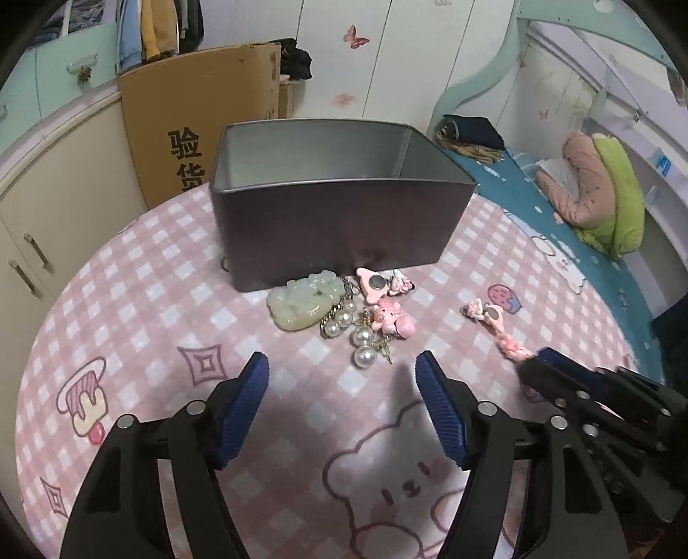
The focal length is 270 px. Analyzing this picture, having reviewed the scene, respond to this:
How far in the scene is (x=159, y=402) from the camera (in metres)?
0.101

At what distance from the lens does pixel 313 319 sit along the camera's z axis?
0.453 feet

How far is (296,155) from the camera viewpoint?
0.185 meters

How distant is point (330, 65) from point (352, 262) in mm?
1365

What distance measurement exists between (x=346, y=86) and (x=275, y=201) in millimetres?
1393

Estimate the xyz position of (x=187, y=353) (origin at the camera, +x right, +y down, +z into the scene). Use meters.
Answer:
(-0.084, 0.035, 0.120)

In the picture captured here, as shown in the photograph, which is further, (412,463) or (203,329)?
(203,329)

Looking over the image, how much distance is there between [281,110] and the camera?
2.915 feet

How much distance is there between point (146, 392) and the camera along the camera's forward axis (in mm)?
102

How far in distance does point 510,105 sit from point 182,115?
1.663 meters

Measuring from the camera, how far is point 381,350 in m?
0.140

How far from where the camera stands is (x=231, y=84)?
18.75 inches

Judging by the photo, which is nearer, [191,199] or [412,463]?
[412,463]

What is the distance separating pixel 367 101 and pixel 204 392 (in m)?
1.483

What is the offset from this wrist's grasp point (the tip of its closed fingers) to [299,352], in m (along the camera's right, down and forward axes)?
(-0.023, -0.002, 0.002)

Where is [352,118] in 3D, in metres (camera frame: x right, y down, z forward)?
(0.037, -0.924, 1.230)

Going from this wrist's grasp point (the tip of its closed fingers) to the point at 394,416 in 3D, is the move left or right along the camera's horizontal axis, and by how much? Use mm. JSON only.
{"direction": "right", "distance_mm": 24}

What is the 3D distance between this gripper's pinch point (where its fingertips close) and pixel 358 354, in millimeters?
7

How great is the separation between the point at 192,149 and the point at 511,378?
2.835 feet

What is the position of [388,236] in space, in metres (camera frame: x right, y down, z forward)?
(0.025, -0.030, 0.150)

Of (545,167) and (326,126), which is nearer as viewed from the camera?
(326,126)

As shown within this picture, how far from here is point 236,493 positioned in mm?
84

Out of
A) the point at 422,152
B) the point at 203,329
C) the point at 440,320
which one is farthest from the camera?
the point at 422,152

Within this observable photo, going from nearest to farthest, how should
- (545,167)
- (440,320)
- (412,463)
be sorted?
(412,463)
(440,320)
(545,167)

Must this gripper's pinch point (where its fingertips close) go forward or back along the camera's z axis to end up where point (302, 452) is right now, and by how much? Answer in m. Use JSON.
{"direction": "back", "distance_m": 0.028}

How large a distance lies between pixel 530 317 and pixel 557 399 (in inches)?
3.28

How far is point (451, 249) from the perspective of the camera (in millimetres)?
201
